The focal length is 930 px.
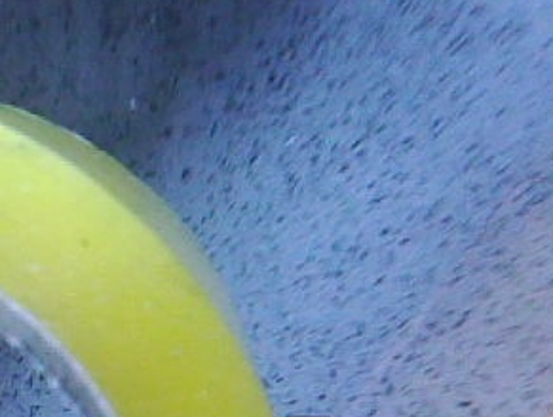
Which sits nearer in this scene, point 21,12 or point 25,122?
point 25,122

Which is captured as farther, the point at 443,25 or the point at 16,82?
the point at 443,25

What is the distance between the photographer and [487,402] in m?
0.26

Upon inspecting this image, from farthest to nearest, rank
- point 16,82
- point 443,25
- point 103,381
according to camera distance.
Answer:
1. point 443,25
2. point 16,82
3. point 103,381

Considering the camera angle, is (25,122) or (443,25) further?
(443,25)

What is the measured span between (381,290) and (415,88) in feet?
0.19

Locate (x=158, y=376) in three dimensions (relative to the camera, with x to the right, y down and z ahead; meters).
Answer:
(-0.011, 0.016, 0.086)

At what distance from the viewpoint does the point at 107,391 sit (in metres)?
0.08

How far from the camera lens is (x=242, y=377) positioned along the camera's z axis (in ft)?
0.29

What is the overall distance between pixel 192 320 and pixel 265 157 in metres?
0.18

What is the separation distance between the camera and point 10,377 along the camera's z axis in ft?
0.76

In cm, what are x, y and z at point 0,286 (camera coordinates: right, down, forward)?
(-2.5, 0.7, 8.2)

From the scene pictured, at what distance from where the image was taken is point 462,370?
0.857 feet

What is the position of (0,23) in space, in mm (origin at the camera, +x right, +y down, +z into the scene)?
(-76, -51, 256)

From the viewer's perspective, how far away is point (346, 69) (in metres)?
0.27

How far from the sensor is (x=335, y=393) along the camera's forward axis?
255 millimetres

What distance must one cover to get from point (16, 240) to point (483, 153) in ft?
0.68

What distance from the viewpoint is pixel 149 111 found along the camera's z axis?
0.857 feet

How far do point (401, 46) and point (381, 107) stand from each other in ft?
0.06

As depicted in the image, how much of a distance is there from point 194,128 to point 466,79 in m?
0.08

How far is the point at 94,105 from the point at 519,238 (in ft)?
0.41

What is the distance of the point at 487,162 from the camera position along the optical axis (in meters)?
0.27

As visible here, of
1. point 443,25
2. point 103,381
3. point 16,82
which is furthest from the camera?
point 443,25
